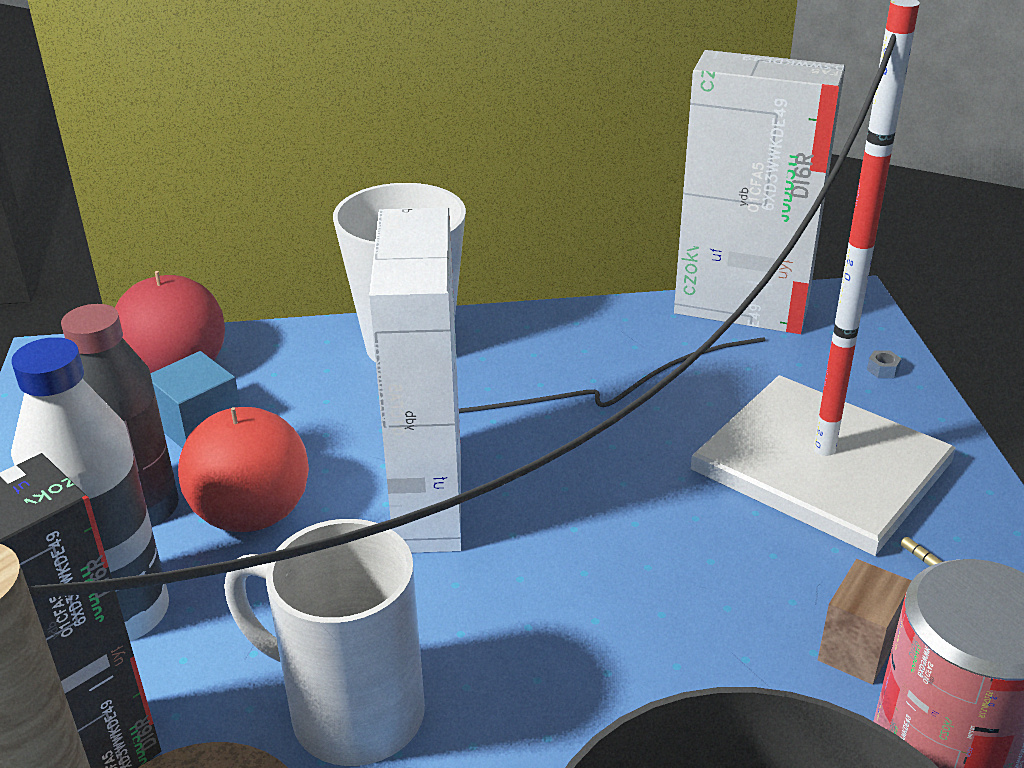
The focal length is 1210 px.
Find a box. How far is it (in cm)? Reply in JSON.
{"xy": [418, 372], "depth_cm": 62.4}
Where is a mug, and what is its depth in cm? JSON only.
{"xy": [346, 658], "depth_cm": 53.7}
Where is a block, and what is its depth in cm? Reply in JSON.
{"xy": [192, 394], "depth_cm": 75.7}
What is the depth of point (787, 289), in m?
0.860
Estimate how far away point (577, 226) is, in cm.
121.7
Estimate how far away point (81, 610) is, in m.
0.515
